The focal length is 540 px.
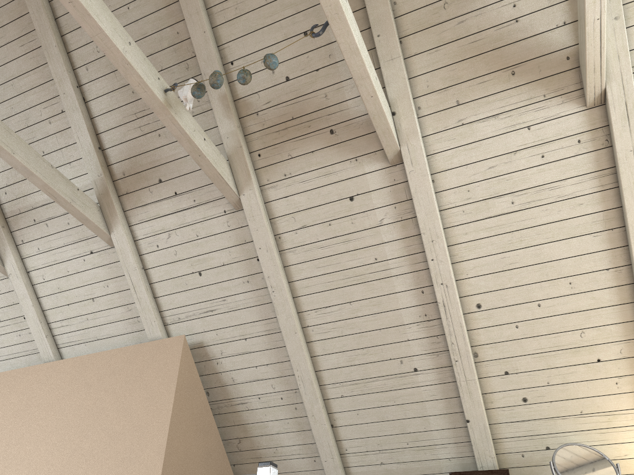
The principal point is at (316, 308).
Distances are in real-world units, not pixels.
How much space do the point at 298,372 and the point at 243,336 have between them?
27 cm

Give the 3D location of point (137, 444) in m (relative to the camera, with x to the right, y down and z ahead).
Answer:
(-0.67, 0.51, 2.02)

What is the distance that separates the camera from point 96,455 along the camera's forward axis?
81.6 inches

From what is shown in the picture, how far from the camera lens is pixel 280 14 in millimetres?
1789

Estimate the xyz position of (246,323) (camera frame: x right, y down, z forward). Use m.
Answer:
(-0.28, 0.06, 2.17)

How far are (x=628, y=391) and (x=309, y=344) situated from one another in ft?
3.64

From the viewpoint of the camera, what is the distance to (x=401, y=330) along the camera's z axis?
1981mm

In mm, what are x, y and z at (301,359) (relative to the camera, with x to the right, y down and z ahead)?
(-58, 198, 2092)

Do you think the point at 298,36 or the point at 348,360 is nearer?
the point at 298,36

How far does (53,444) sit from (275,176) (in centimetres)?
139

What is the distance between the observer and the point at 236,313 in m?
2.17

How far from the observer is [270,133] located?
191cm

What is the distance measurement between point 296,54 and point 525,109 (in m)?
0.76

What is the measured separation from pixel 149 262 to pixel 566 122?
5.21 ft

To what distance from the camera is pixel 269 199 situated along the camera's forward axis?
6.52ft

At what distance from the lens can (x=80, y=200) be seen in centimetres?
207

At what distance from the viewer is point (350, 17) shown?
1424 millimetres

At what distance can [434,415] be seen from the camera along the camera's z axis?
2.04 m

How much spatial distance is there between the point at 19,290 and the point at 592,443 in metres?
2.40

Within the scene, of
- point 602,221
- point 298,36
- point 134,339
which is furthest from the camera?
point 134,339

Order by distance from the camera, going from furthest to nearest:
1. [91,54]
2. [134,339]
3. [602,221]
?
[134,339], [91,54], [602,221]
